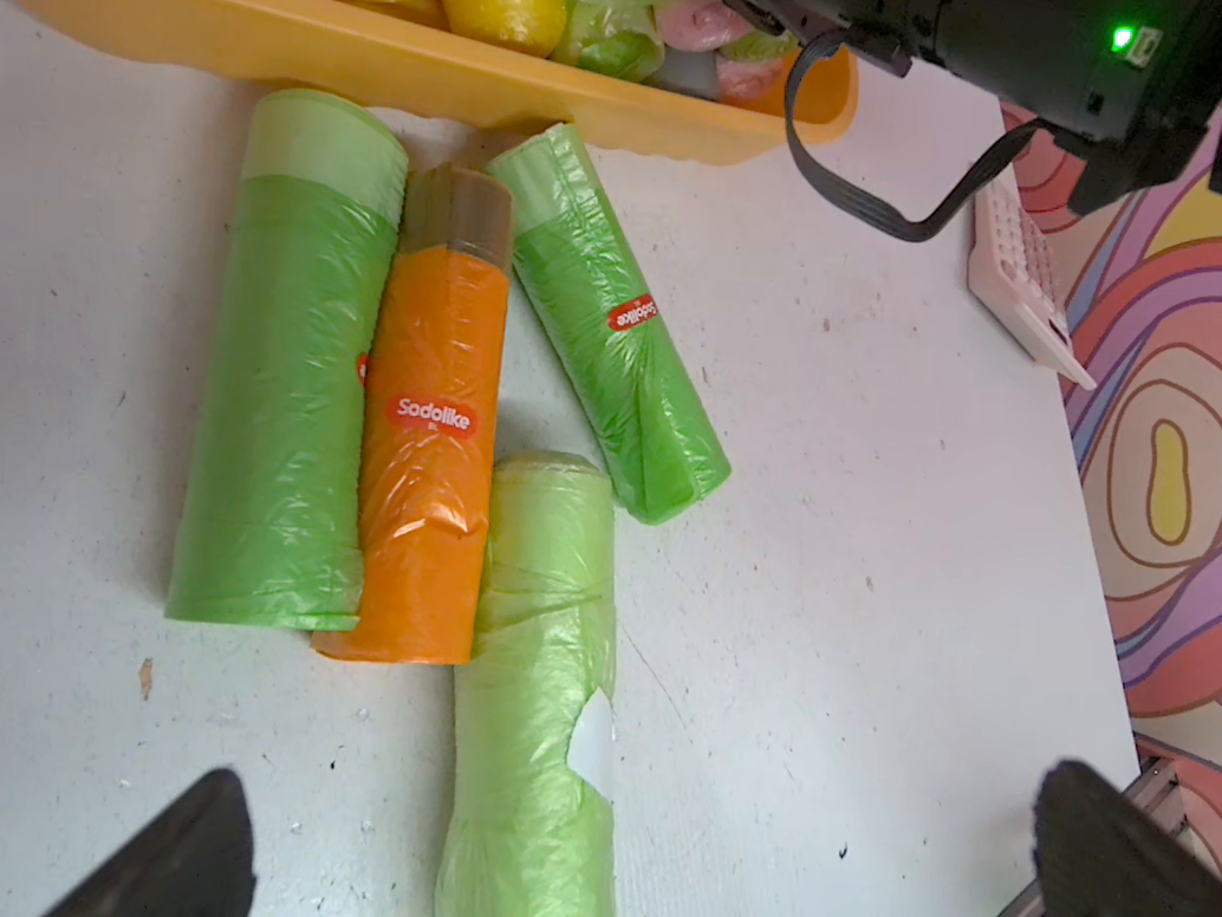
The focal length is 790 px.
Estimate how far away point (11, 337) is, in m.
0.209
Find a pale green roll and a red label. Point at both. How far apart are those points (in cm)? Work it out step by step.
Pale green roll: at (525, 889), depth ~ 22.2 cm
Red label: at (414, 411), depth ~ 23.7 cm
Gap across the image ~ 13.0 cm
Depth gap = 23.7 - 22.2 = 1.5 cm
Total distance = sqrt(gap across the image**2 + depth gap**2) = sqrt(13.0**2 + 1.5**2) = 13.1 cm
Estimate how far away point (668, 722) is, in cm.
32.5
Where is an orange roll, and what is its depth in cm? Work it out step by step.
Pixel: (437, 346)
Edge pixels: (390, 662), (459, 168)
Apparent span = sqrt((459 - 390)**2 + (662 - 168)**2) = 499 px
Actual span ~ 14.3 cm
Distance = focal length * actual span / apparent span = 790 * 14.3 / 499 = 22.6 cm
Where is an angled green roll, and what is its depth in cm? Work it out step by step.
Pixel: (579, 278)
Edge pixels: (520, 145), (686, 506)
Apparent span = sqrt((686 - 520)**2 + (506 - 145)**2) = 397 px
Actual span ~ 13.9 cm
Distance = focal length * actual span / apparent span = 790 * 13.9 / 397 = 27.7 cm
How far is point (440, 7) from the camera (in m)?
0.314
